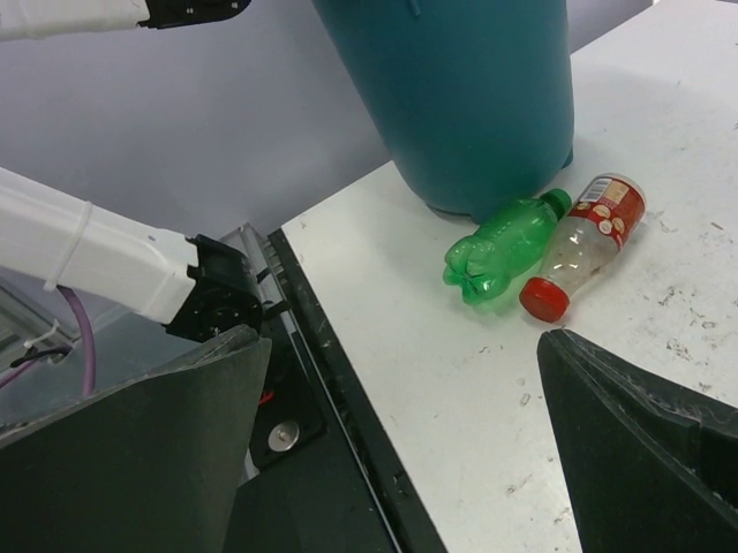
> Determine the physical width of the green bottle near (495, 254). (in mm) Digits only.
59
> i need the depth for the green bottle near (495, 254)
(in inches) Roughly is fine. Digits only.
17
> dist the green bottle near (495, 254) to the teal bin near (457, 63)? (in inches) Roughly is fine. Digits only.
6
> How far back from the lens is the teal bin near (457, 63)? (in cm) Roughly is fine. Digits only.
40
